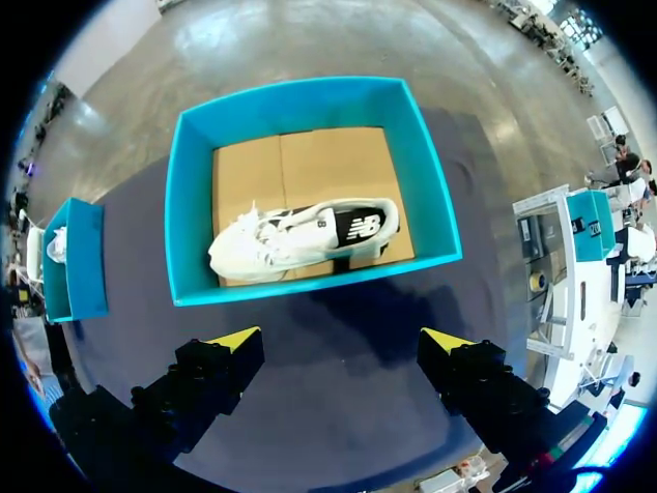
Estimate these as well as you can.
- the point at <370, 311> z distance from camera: 36 centimeters
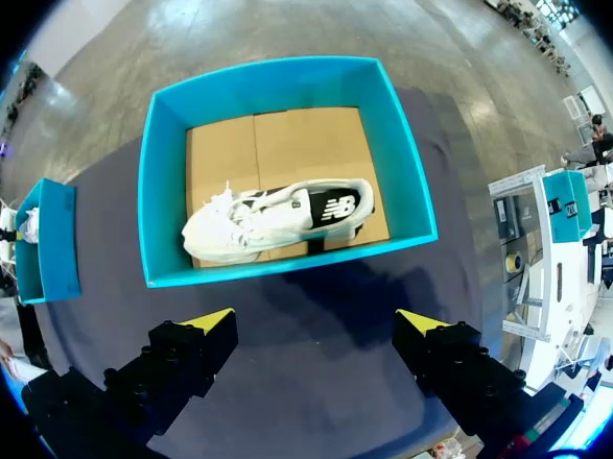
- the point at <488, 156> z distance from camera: 128 centimeters
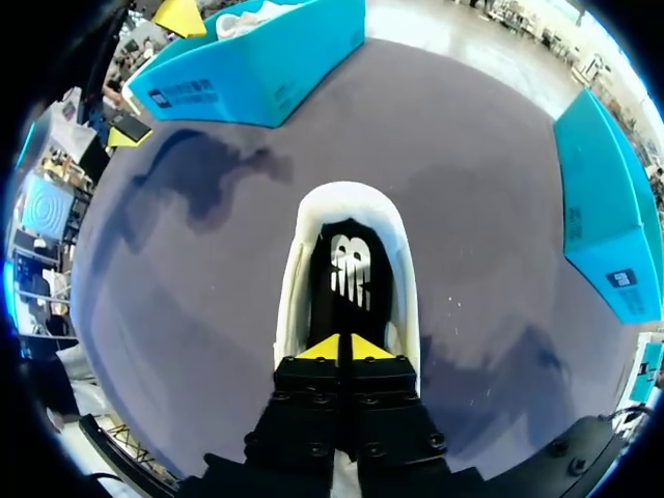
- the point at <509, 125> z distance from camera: 22 centimeters
